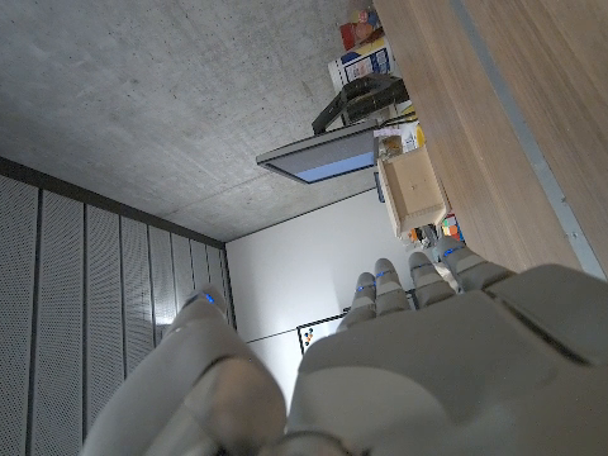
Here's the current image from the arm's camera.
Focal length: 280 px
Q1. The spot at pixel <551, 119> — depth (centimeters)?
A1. 19.3

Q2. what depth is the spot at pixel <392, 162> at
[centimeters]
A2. 61.5

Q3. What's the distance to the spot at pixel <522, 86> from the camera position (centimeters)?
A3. 21.4

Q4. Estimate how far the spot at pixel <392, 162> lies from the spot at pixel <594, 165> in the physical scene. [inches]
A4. 18.0

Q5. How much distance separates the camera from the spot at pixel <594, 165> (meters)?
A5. 0.167

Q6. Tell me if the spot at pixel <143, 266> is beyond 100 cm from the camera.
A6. Yes

